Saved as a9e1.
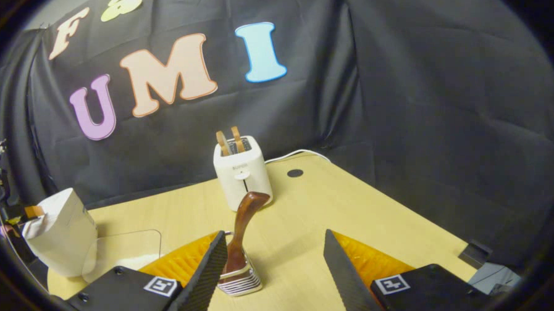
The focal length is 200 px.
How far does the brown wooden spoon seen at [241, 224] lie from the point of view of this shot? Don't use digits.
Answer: Twenty-four centimetres
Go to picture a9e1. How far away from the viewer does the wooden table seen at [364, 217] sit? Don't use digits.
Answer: Forty-one centimetres
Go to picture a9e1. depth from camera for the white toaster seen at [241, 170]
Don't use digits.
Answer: Forty-six centimetres
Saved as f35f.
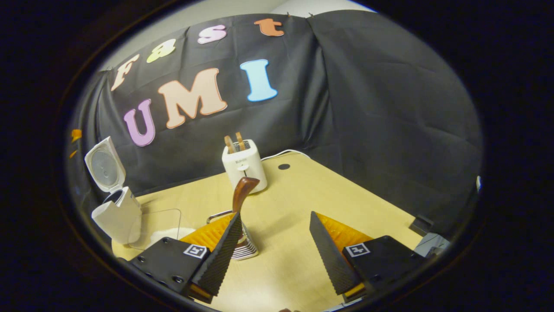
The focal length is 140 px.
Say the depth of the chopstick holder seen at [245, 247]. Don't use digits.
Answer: Twenty-one centimetres
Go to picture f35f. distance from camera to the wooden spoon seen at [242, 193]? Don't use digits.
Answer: Twenty centimetres
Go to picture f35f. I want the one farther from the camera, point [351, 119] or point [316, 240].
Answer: Point [351, 119]
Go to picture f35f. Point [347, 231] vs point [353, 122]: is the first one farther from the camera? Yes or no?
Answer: No
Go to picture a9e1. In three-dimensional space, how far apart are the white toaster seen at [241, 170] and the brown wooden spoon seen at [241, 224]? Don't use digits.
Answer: Twenty-three centimetres
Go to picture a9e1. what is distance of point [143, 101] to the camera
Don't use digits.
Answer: Sixty-four centimetres
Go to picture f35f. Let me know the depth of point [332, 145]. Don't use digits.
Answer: Eighty-six centimetres
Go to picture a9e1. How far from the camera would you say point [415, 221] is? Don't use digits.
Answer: Thirty-five centimetres
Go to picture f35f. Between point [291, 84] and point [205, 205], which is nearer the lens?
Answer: Point [205, 205]
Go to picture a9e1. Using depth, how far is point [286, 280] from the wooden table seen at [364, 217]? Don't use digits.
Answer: Twenty-four centimetres
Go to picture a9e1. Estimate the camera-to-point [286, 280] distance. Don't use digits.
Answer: Twenty-nine centimetres
